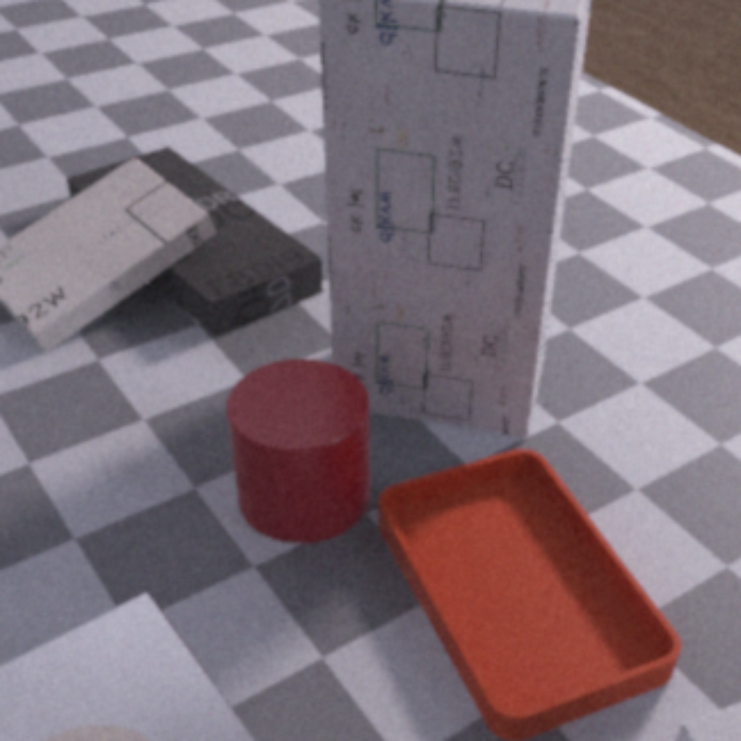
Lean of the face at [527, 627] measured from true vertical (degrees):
90°
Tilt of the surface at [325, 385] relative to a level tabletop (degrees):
0°
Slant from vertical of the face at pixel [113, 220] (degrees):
73°
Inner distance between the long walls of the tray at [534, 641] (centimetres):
5 cm
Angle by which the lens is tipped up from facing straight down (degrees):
52°
